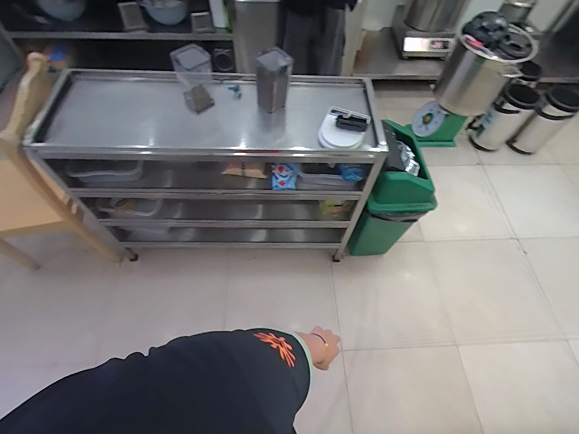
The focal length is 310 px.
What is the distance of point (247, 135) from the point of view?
1.34 m

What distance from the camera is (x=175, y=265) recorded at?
5.902ft

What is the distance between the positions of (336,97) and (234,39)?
50.70 inches

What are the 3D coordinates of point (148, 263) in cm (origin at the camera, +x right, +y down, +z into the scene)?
(-80.3, 26.5, 176.8)

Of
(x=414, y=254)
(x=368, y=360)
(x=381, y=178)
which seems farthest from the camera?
(x=414, y=254)

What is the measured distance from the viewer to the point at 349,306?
178.3 cm

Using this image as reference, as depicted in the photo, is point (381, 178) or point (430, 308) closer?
point (381, 178)

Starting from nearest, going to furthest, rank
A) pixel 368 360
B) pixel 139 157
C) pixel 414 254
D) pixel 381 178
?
pixel 139 157
pixel 381 178
pixel 368 360
pixel 414 254

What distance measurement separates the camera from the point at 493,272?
1.80m

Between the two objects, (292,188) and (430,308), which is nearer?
(292,188)

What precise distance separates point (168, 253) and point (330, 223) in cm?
91.5

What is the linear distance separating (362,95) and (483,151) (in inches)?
60.80

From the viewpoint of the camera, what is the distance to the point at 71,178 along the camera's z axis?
115.9 centimetres

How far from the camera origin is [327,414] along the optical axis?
4.319 feet

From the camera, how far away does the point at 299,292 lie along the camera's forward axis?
6.086ft

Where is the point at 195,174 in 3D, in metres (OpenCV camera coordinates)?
(-0.454, -0.205, 1.503)

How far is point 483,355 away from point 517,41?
65.06 inches

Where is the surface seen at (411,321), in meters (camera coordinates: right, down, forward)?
(0.681, 0.586, 1.736)

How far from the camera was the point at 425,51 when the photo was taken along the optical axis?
2448 mm

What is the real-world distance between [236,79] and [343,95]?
1.441ft

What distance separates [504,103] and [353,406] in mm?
2058

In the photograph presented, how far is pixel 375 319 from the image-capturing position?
1.76 m

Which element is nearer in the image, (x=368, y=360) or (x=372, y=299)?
(x=368, y=360)
